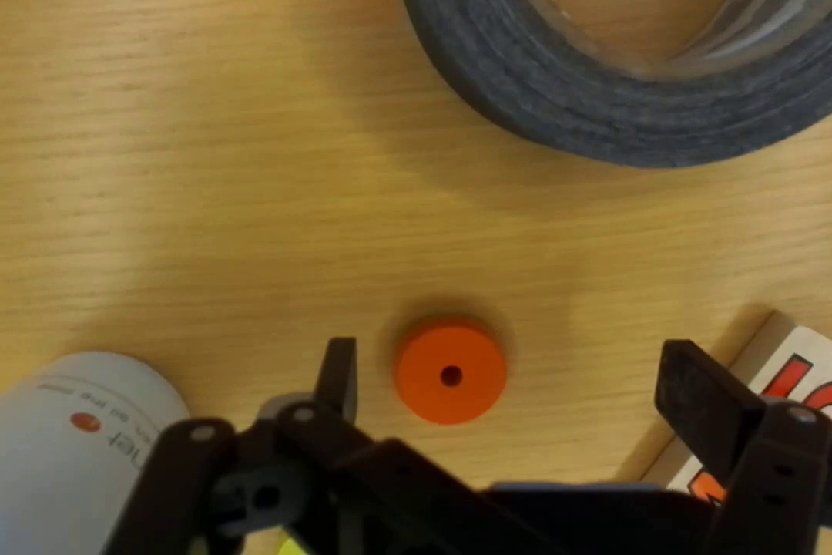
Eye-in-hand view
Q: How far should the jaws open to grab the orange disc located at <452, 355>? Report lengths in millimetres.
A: 38
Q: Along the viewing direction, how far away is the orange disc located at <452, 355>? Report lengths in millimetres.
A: 184
